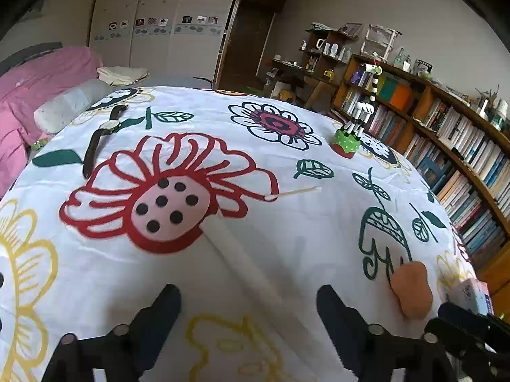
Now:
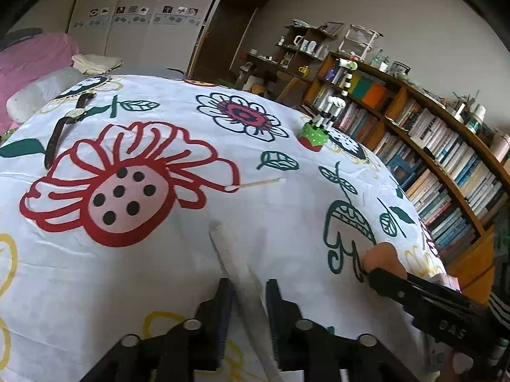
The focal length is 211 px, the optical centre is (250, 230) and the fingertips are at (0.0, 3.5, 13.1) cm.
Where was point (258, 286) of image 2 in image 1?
[297, 292]
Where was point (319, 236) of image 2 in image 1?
[354, 243]
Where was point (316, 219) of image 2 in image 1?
[352, 226]
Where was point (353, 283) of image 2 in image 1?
[387, 289]
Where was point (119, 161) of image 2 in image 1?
[160, 172]
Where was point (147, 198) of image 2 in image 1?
[190, 208]
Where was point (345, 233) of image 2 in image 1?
[379, 240]
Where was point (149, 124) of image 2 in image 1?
[185, 135]
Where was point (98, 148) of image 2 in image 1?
[137, 159]
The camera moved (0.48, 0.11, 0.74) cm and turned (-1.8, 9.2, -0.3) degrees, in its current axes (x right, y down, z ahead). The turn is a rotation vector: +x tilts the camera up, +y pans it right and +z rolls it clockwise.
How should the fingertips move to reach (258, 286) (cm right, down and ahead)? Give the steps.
Same point in image 1: (297, 292)
Lens distortion: small
With the camera's turn undone = (297, 292) rotated by (1.8, -9.2, 0.3) degrees = (262, 284)
Shift in x = 262 - 258 = 4 px, too small to triangulate
Depth by eye ≈ 13.7 cm
Right of the camera ≈ 0.5 cm
Down from the camera ≈ 3.8 cm
Offset = (right, down, depth) - fingertips = (0.5, 3.8, 13.7) - (0.0, 3.5, 13.1) = (0.5, 0.3, 0.6) cm
Would closing now pinch that exact spot? maybe
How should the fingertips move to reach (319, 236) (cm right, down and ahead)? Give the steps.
Same point in image 1: (354, 243)
Lens distortion: small
With the camera's turn undone = (354, 243) rotated by (1.8, -9.2, 0.3) degrees = (315, 236)
Shift in x = 315 - 319 = -4 px, too small to triangulate
Depth by eye ≈ 18.9 cm
Right of the camera ≈ 6.4 cm
Down from the camera ≈ 0.6 cm
Offset = (right, down, depth) - fingertips = (6.4, 0.6, 18.9) - (0.0, 3.5, 13.1) = (6.4, -2.9, 5.8) cm
Would closing now pinch that exact spot? no
